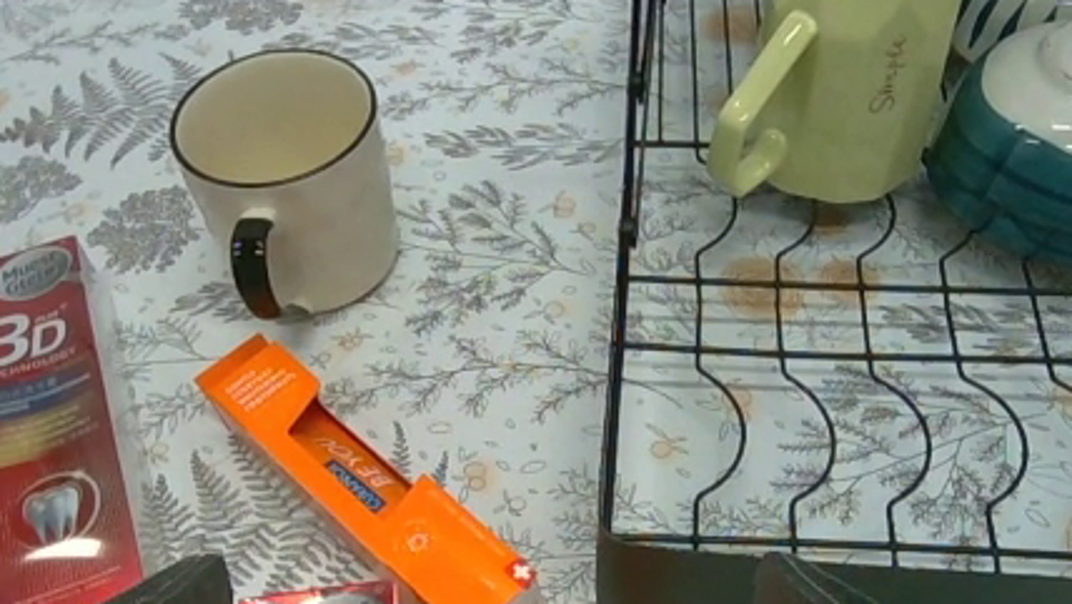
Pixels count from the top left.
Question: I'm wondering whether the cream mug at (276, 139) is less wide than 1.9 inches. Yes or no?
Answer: No.

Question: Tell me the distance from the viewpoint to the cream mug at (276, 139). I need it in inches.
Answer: 17.5 inches or so.

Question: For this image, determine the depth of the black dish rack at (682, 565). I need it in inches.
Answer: 12.2 inches from the camera.

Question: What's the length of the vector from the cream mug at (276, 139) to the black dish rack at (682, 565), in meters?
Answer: The distance is about 0.273 meters.

